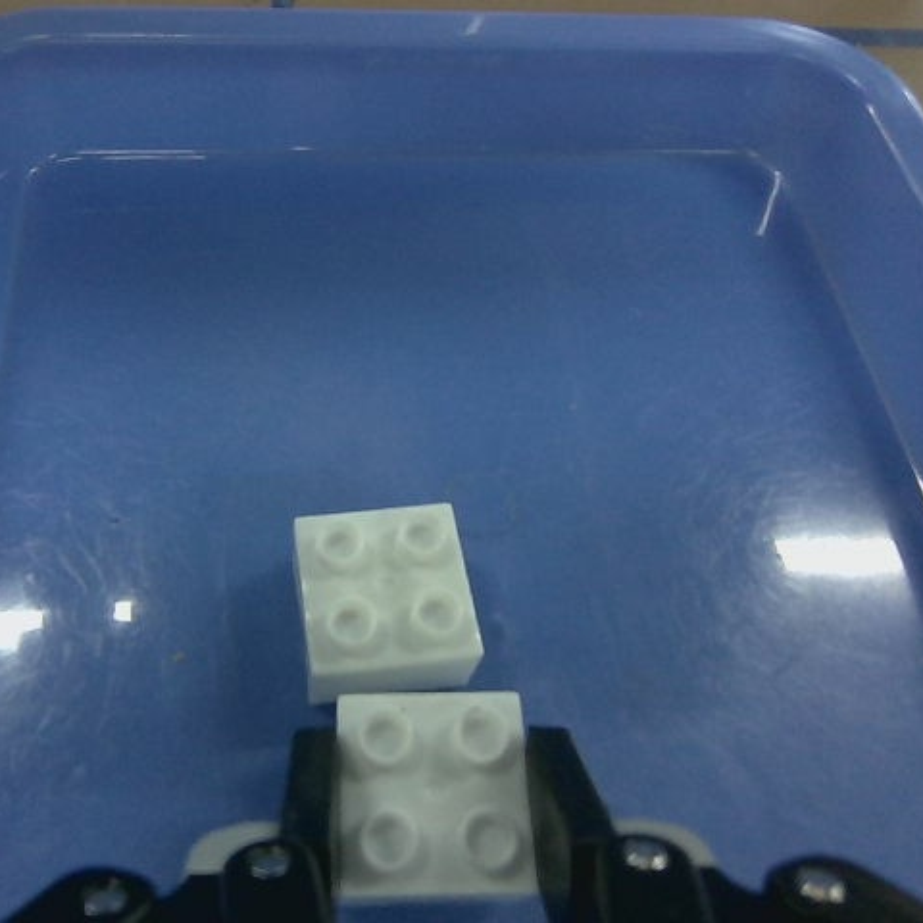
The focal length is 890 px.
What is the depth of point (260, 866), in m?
0.112
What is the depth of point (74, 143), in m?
0.246
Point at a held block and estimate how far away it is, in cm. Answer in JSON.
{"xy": [433, 793], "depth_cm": 14.6}
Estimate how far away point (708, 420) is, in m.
0.219
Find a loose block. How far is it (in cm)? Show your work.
Pixel: (385, 598)
Edge pixels: (302, 610), (470, 591)
Size in the image = sqrt((470 - 302)**2 + (610 - 591)**2) = 169 px
True size ~ 3.2 cm
Distance from the camera = focal length * true size / size in the image = 890 * 3.2 / 169 = 16.9 cm
